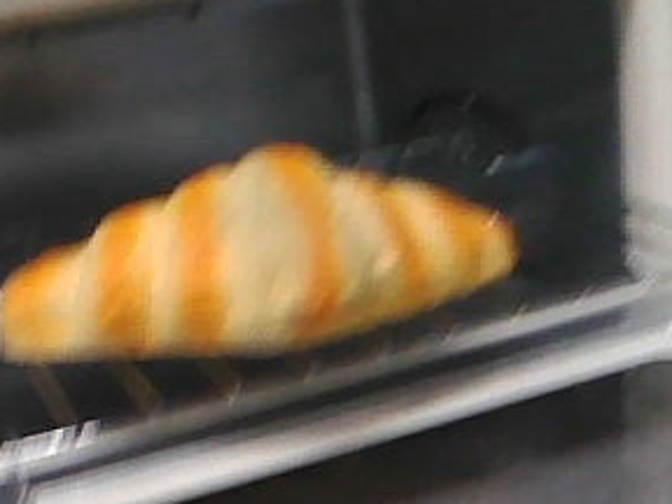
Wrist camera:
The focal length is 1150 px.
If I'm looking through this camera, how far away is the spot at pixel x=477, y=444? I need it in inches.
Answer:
16.2
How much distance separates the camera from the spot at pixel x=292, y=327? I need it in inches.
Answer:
12.6
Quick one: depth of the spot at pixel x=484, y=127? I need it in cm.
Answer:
48.0
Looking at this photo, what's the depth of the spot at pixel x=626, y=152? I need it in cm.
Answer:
43.1
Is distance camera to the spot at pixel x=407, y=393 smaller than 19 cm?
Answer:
no
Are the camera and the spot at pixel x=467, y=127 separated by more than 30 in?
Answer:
no
